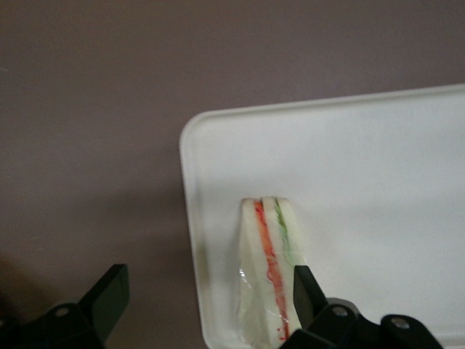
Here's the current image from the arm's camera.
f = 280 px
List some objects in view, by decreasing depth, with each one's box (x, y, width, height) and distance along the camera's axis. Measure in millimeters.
white tray: [180, 85, 285, 264]; 283 mm
wrapped sandwich: [238, 197, 68, 152]; 253 mm

